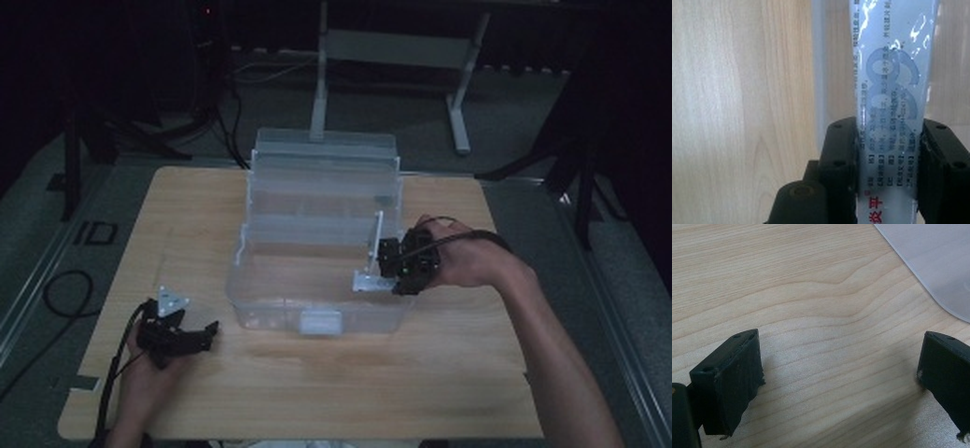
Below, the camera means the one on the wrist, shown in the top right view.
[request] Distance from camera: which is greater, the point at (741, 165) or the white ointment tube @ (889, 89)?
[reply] point at (741, 165)
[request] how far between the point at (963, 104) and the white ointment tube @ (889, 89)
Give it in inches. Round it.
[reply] 8
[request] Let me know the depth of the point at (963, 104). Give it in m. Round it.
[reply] 0.25
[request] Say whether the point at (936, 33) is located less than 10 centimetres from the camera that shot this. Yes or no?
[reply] No
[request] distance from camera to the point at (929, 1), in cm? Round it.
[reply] 8
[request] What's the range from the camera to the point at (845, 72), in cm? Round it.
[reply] 24
